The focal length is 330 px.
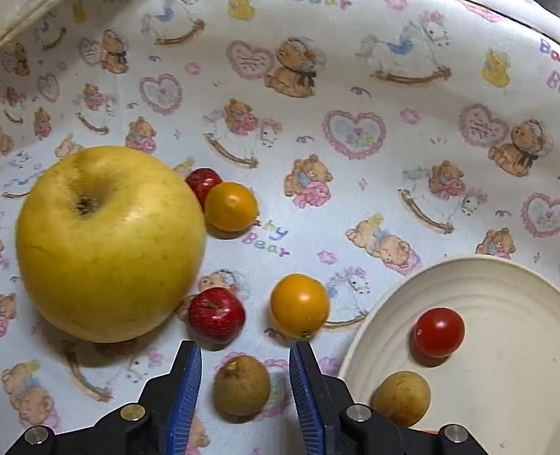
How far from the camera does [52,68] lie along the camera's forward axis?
0.694 feet

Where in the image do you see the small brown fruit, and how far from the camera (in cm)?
(242,387), 11.2 cm

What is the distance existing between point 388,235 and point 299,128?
85 millimetres

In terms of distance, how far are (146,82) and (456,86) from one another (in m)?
0.194

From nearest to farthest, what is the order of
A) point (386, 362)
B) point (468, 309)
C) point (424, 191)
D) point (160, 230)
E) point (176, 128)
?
point (160, 230) → point (386, 362) → point (468, 309) → point (424, 191) → point (176, 128)

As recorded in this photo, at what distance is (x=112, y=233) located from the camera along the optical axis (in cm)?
10.1

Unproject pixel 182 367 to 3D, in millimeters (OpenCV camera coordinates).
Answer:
(-31, 44, 94)

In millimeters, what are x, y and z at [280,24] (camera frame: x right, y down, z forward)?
(3, -107, 149)

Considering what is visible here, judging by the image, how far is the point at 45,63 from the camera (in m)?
0.210

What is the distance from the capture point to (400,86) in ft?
0.500

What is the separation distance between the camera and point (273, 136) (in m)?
0.203

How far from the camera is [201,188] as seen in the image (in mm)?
193

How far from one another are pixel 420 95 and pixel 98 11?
0.697 ft

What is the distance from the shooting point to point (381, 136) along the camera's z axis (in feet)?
0.582

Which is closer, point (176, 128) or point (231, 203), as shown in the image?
point (231, 203)

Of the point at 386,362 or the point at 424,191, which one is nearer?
the point at 386,362

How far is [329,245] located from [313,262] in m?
0.017

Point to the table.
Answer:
[406,129]

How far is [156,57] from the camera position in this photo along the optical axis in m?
0.187
